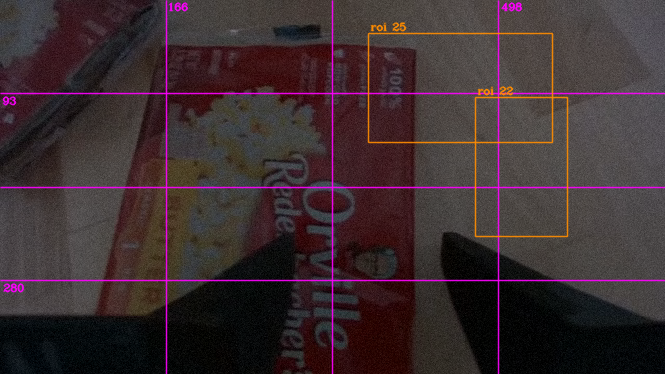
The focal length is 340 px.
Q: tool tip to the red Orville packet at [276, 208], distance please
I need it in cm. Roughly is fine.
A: Approximately 3 cm.
